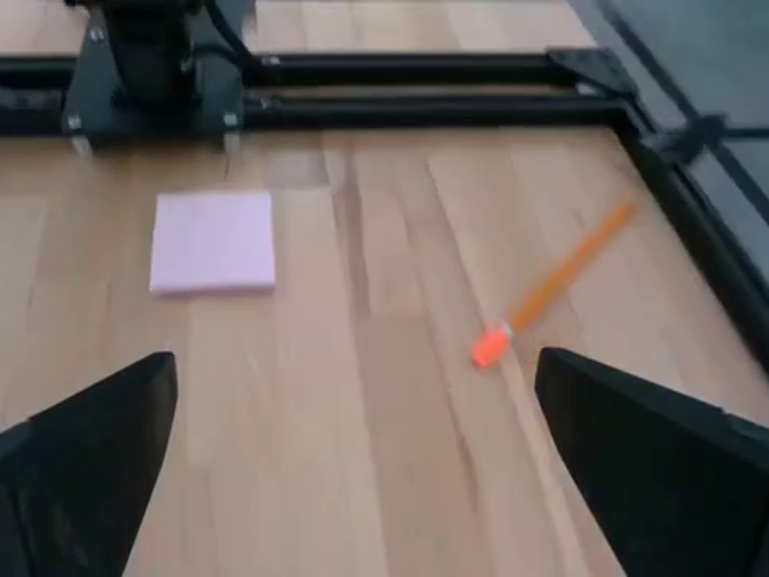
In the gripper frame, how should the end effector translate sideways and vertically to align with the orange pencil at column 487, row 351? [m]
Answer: right by 0.088; down by 0.082
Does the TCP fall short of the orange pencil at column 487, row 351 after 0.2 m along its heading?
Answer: No.
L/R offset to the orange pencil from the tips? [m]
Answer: right by 0.088
